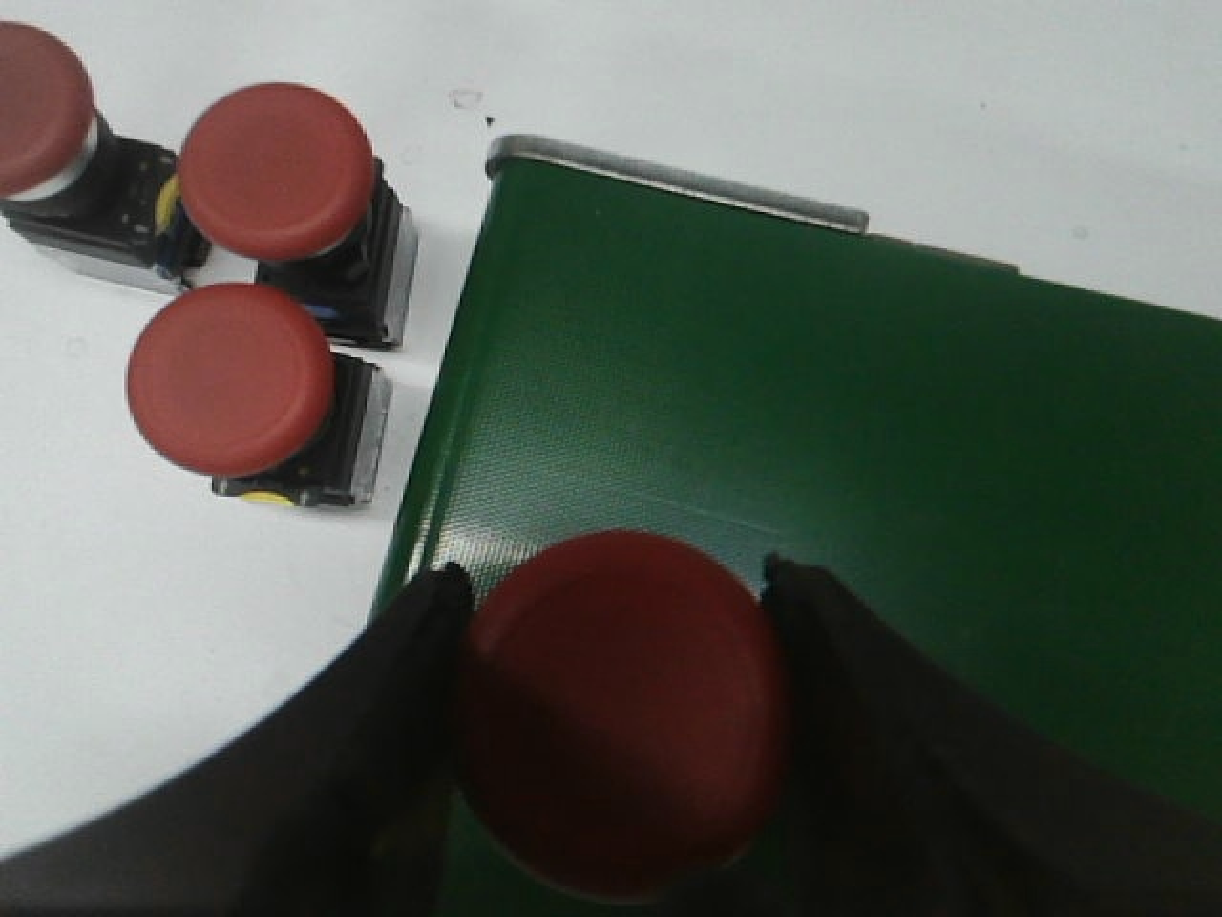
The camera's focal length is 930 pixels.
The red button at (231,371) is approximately 4 centimetres in width.
